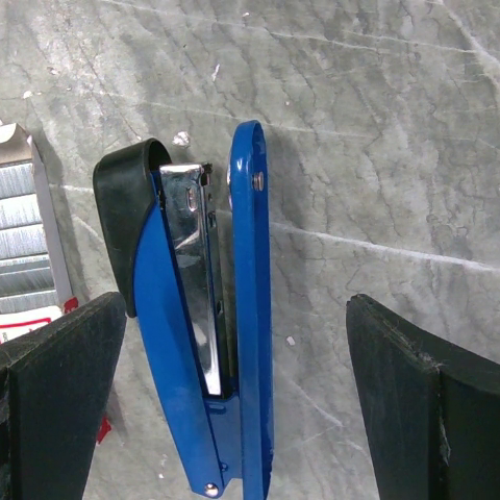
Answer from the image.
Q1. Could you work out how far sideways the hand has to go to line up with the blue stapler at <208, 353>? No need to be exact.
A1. About 11 millimeters to the left, I think.

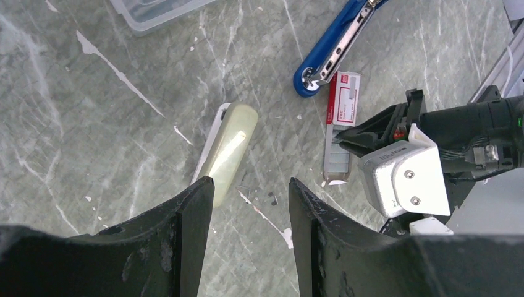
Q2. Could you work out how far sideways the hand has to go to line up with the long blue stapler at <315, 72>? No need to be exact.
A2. About 67 millimeters to the right, I think.

